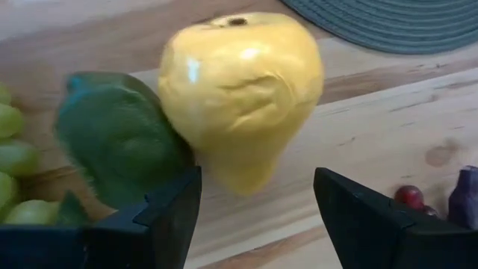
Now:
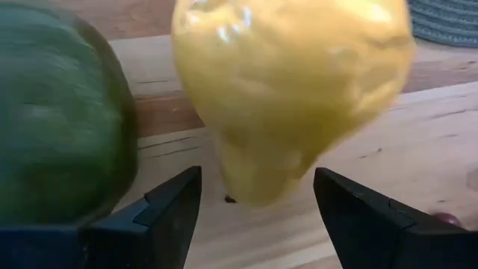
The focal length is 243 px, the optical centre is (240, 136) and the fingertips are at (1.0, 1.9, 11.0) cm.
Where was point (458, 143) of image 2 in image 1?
[416, 129]
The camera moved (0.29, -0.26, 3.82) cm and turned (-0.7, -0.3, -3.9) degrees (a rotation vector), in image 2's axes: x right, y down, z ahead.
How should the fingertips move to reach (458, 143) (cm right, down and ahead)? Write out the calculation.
Same point in image 1: (416, 129)
Lens distortion: small
With the camera's turn undone = (416, 129) rotated by (0.7, 0.3, 3.9) degrees = (418, 138)
Shift in x = 418 - 458 = -40 px
Pixels from centre = 418 - 240 = 178 px
Depth = (focal length · move right - pixels from centre · move ahead) / shift = (243 · 0.29 - 178 · 3.82) / (-40) = (70.47 - 679.96) / (-40) = -609.49 / (-40) = 15.2 cm
Right of the camera ≈ 13.9 cm
Down from the camera ≈ 0.4 cm
Offset = (right, down, depth) - fingertips = (13.9, 0.4, 15.2) - (1.0, 1.9, 11.0) = (12.9, -1.5, 4.2) cm
Would the fingertips close on that exact spot? no
